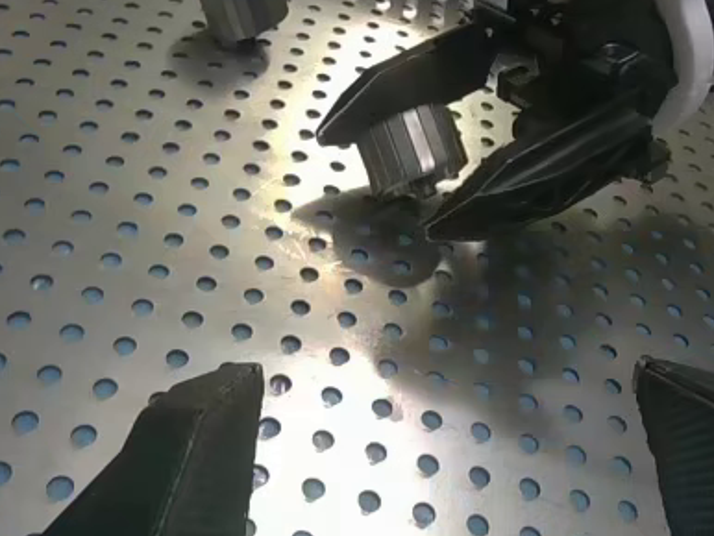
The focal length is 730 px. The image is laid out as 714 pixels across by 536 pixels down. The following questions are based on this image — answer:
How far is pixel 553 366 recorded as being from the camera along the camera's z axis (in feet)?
0.765

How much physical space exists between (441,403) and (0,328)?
0.126 m

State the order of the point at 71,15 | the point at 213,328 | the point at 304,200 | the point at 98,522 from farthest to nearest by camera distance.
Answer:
the point at 71,15
the point at 304,200
the point at 213,328
the point at 98,522

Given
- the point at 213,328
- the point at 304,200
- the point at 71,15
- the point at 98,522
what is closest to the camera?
the point at 98,522

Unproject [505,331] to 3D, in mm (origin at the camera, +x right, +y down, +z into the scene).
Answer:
(50, 22, 239)

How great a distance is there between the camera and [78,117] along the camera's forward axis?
270 millimetres

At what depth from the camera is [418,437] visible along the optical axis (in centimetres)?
20.3

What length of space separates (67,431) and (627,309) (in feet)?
0.631

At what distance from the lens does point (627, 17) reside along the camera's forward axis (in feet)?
0.739

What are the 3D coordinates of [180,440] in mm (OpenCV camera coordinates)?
(-19, 18, 76)

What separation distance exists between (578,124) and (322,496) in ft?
0.436

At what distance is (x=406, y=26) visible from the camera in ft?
1.239

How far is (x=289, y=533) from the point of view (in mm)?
174

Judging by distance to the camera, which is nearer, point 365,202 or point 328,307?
point 328,307

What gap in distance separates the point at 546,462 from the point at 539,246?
97mm

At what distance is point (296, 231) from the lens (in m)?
0.252

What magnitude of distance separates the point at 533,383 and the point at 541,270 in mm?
55

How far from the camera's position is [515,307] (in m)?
0.249

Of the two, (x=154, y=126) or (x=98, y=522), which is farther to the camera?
(x=154, y=126)

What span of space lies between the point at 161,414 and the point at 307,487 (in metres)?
0.111

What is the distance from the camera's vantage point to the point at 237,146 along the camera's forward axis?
0.915 ft

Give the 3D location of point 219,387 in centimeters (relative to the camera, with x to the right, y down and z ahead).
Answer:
(-1.8, 1.5, 9.2)
